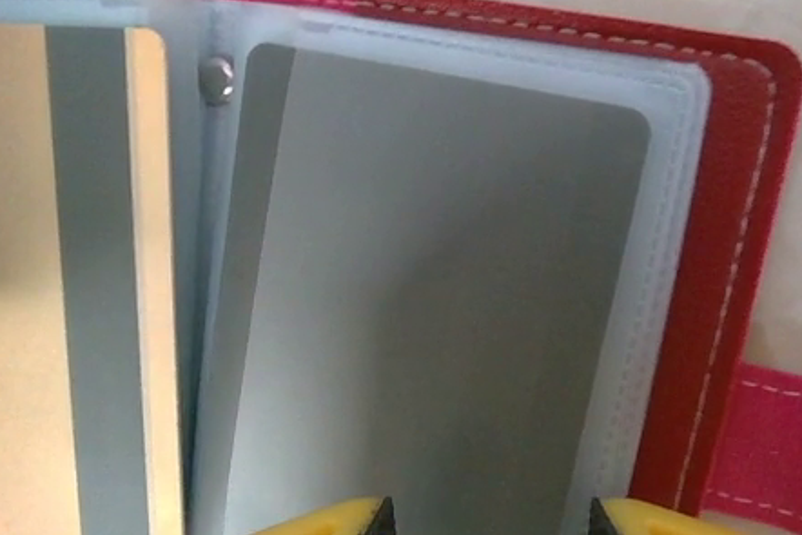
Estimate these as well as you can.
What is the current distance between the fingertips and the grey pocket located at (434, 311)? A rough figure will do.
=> About 0.03 m from the grey pocket located at (434, 311).
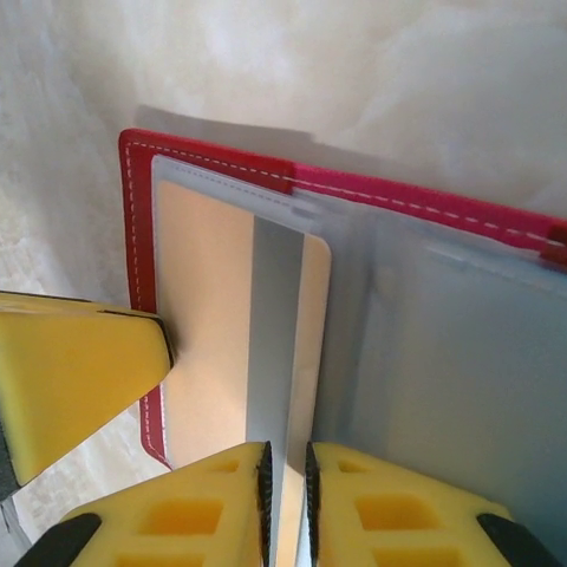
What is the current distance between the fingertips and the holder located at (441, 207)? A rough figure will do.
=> About 0.06 m from the holder located at (441, 207).
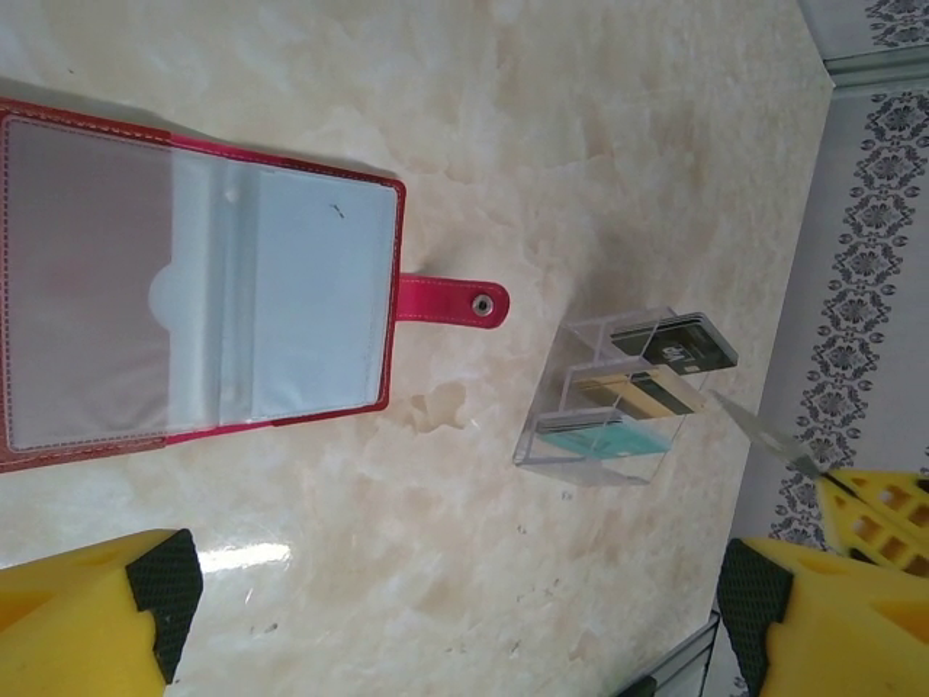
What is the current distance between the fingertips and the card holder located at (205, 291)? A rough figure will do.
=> About 0.14 m from the card holder located at (205, 291).
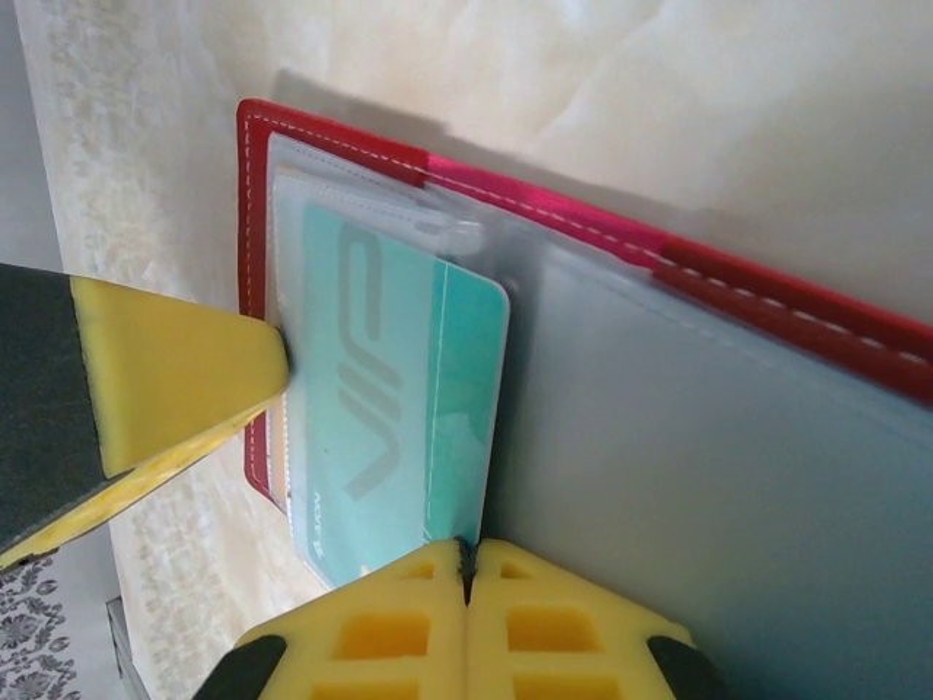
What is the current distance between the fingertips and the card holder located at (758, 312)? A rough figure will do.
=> About 0.06 m from the card holder located at (758, 312).
